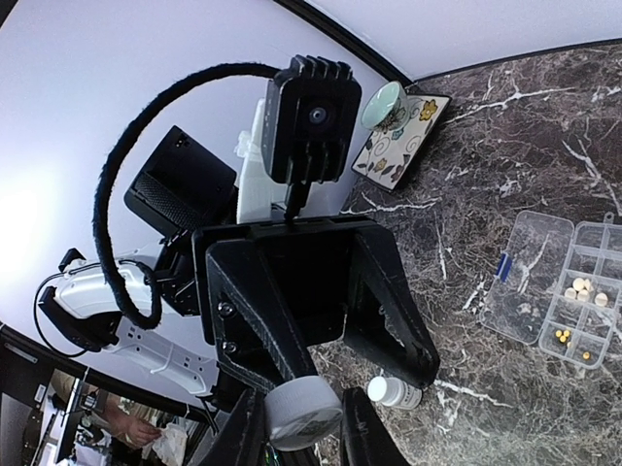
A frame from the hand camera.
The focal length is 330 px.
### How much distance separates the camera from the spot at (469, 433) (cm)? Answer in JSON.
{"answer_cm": 26.0}

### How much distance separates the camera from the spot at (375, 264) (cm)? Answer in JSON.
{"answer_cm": 14.3}

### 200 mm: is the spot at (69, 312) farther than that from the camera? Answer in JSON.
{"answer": true}

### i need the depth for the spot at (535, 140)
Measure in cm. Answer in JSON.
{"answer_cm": 34.2}

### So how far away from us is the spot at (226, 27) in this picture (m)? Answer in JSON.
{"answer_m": 0.623}

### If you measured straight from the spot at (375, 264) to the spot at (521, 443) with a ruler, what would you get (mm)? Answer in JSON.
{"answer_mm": 247}

